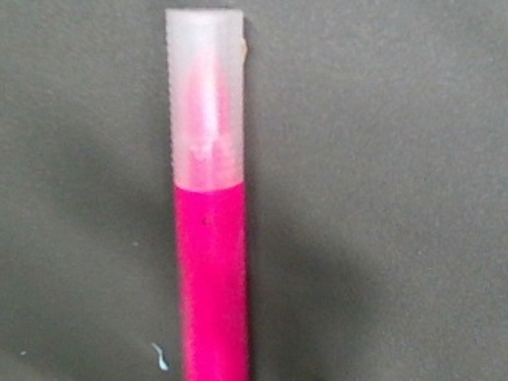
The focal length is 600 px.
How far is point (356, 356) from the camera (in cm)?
15.2
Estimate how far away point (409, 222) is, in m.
0.137
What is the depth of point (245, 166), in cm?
13.6
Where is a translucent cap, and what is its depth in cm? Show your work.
Position in the image: (206, 45)
Edge pixels: (204, 9), (213, 189)
Size in the image = √((213 - 204)² + (189 - 9)²) = 180 px
Physical size ≈ 3.7 cm
Depth = focal length · physical size / size in the image = 600 · 3.7 / 180 = 12.3 cm
